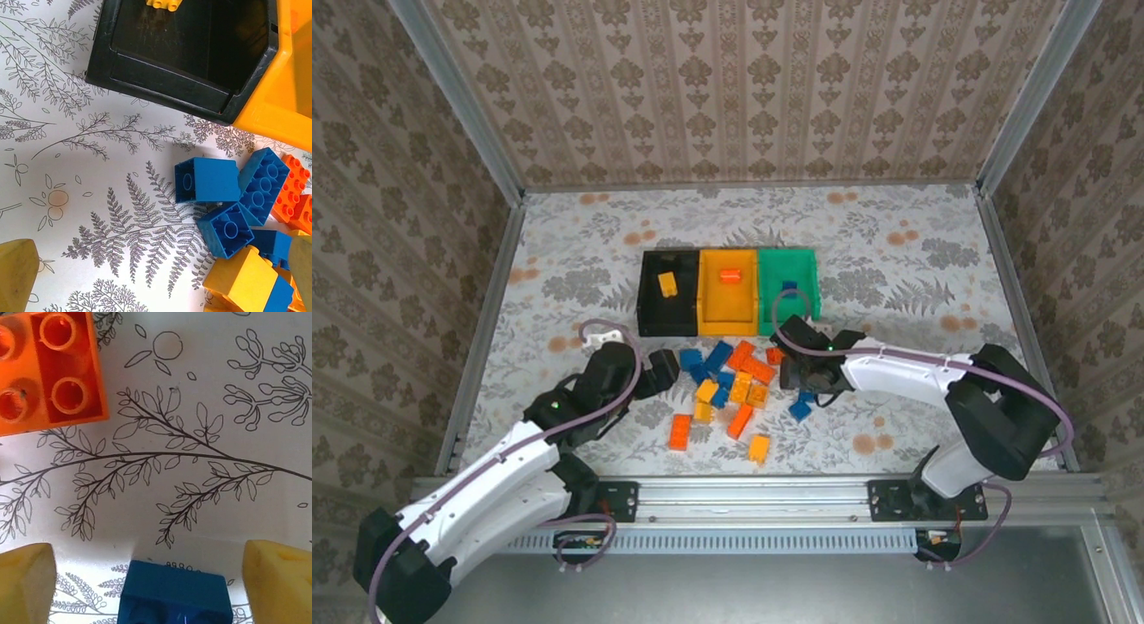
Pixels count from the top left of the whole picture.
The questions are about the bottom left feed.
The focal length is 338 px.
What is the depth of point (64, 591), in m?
0.116
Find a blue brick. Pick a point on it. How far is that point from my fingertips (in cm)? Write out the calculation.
Where the fingertips would meet: at (150, 556), depth ≈ 9.3 cm
Blue brick: at (176, 602), depth ≈ 9.3 cm
Forward = object depth - fingertip depth = 9.3 - 9.3 = 0.0 cm
Right of the fingertips ≈ 0.7 cm
Down from the fingertips ≈ 1.3 cm
Straight-line distance = sqrt(forward^2 + right^2 + down^2) = sqrt(0.0^2 + 0.7^2 + 1.3^2) = 1.5 cm
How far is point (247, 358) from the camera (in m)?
0.101
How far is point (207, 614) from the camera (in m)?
0.092
